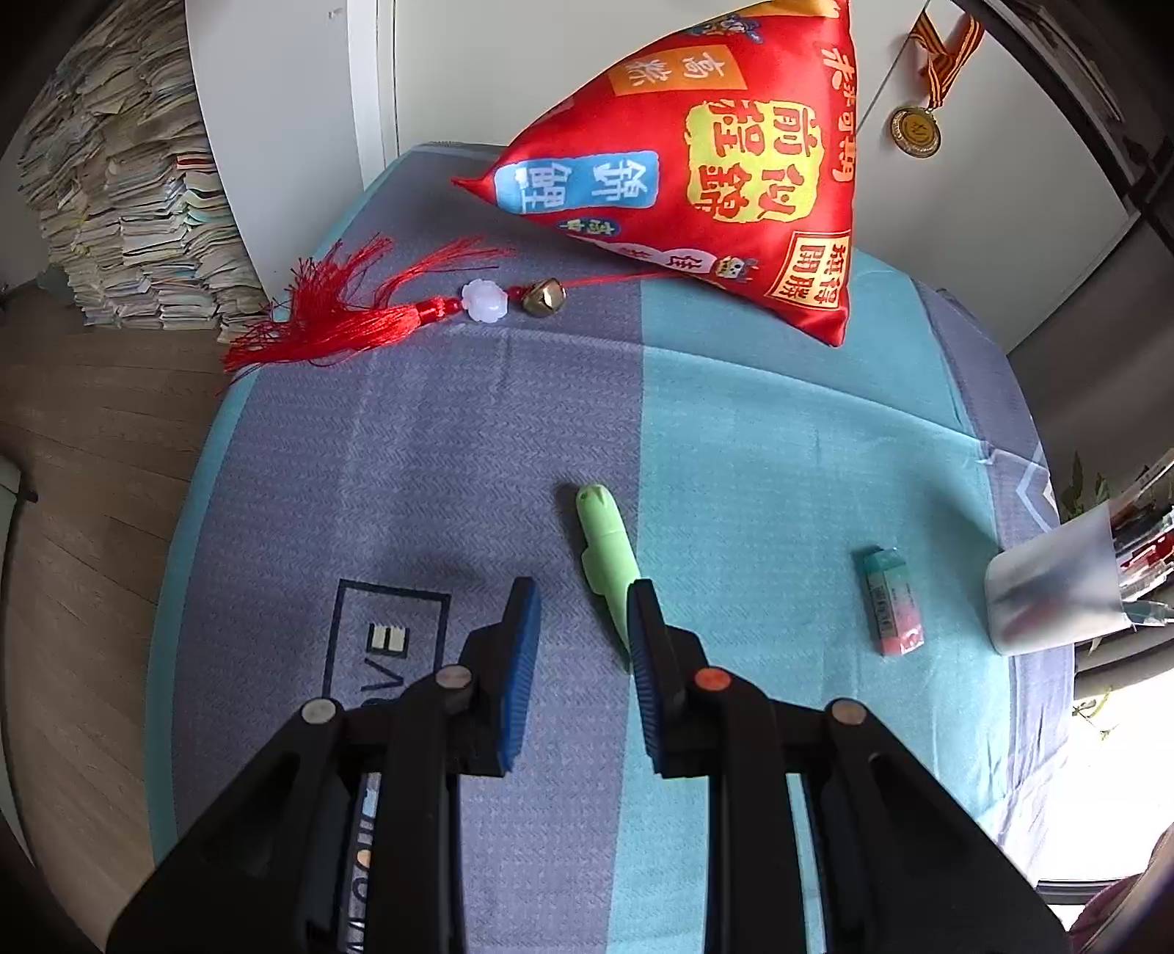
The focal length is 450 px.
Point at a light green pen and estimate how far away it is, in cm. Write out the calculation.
Position in the image: (604, 547)
Opposite edges: (584, 574), (635, 557)
Size in pixels = sqrt((635 - 584)^2 + (574 - 557)^2) = 54 px
True size: about 1.8 cm
Distance = focal length * true size / size in pixels = 450 * 1.8 / 54 = 15.0 cm
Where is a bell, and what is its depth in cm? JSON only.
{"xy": [544, 297], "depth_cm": 18.2}
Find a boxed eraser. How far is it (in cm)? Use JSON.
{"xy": [892, 602], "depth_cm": 15.7}
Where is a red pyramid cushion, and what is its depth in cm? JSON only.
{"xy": [705, 169], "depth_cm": 13.1}
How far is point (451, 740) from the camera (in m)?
0.07
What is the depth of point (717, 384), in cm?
19.1
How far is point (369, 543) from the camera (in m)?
0.14
